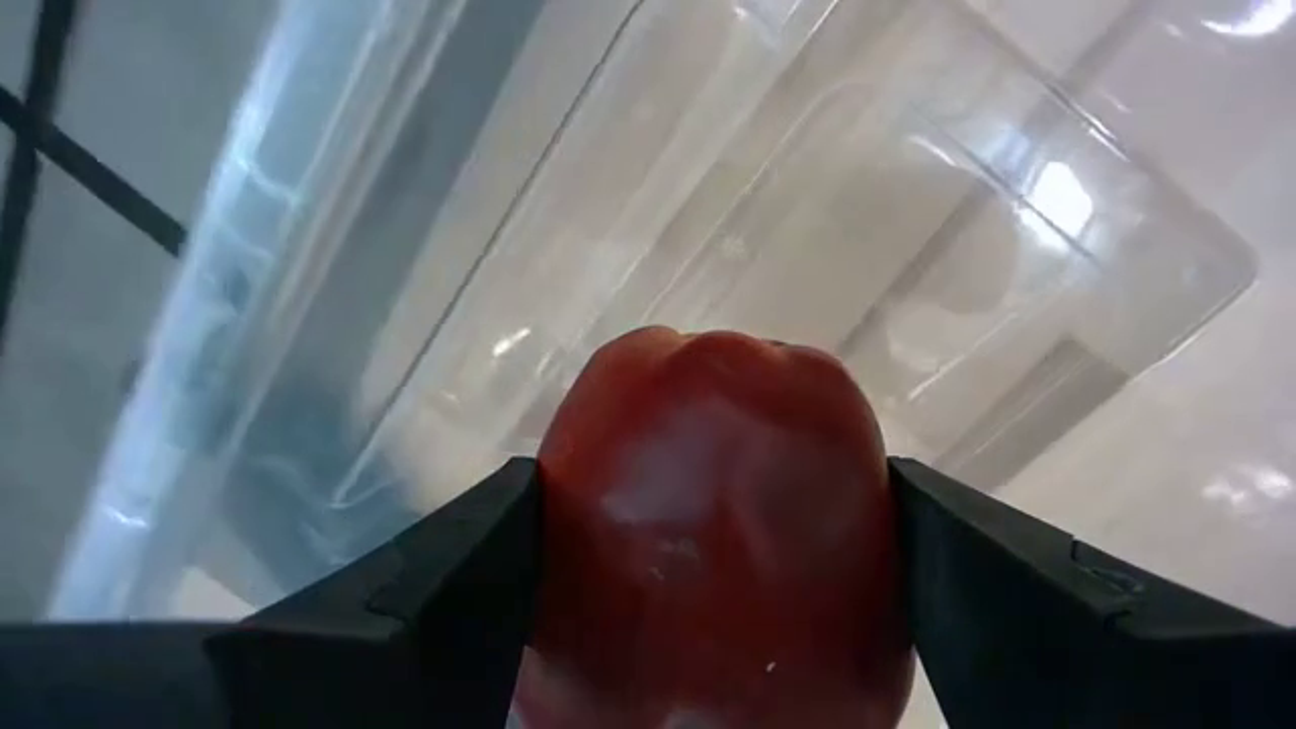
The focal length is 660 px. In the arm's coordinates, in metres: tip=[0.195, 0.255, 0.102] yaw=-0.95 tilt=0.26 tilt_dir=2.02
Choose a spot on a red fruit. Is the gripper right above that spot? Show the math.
Red fruit: at (721, 620)
Going straight down, the gripper lands at: (714, 484)
Gap right in the picture ≈ 0.006 m
Gap up in the picture ≈ -0.007 m
Picture right, in the arm's axes = (cos(yaw), sin(yaw)) = (cos(-0.95), sin(-0.95)) = (0.582, -0.813)
Picture up, in the arm's axes = (-sin(yaw), cos(yaw)) = (0.813, 0.582)
Move = gap right · picture right + gap up · picture up = 0.006 · (0.582, -0.813) + (-0.007) · (0.813, 0.582) = (-0.002, -0.009) m
Target = tip + move = (0.195, 0.255) + (-0.002, -0.009) = (0.193, 0.246) m
Distance to move = √((-0.002)² + (-0.009)²) = 0.009 m
Lined up (within 0.02 m)? 0.009 < 0.02, so yes
